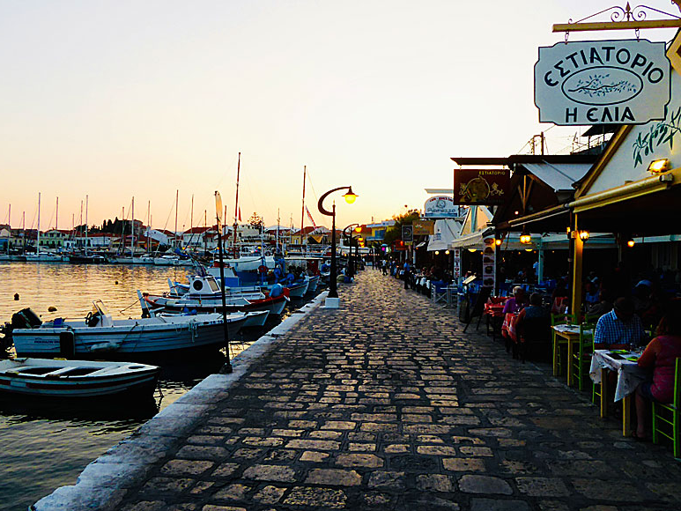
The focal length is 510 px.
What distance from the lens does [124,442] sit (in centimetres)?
514

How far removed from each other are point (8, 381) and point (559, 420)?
10.1 m

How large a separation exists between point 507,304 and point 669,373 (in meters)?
5.71

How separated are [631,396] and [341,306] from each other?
14.5m

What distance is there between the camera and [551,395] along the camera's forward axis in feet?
22.1

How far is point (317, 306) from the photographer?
63.9 feet

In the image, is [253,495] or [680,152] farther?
[680,152]

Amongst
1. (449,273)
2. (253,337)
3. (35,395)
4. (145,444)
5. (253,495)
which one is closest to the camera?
(253,495)

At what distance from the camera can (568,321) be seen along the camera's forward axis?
26.4ft

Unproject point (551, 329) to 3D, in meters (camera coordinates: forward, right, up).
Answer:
(8.43, 3.53, -1.23)

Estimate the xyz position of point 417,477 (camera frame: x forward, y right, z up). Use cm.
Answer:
(427, 65, -187)

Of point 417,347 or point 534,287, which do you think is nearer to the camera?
point 417,347

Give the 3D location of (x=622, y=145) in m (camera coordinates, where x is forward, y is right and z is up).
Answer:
(6.65, 3.72, 1.45)

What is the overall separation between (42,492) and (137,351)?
7906 millimetres

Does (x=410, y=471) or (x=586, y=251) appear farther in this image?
(x=586, y=251)

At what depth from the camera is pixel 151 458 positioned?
4725 millimetres

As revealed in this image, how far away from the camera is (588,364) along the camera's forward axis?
7.04m

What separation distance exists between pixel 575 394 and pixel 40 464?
7.71 m

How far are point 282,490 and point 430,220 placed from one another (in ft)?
122

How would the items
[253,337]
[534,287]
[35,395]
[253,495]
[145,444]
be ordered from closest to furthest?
[253,495] → [145,444] → [35,395] → [534,287] → [253,337]

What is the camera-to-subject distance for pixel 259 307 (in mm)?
24537

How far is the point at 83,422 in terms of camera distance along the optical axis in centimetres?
951

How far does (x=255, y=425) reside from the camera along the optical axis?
558 cm
